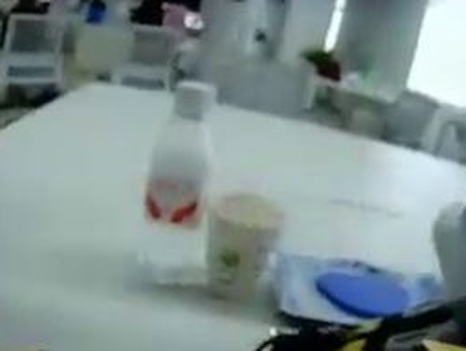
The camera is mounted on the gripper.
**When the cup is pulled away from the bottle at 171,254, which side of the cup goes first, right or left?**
Right.

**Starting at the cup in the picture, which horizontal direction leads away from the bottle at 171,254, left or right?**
Right.

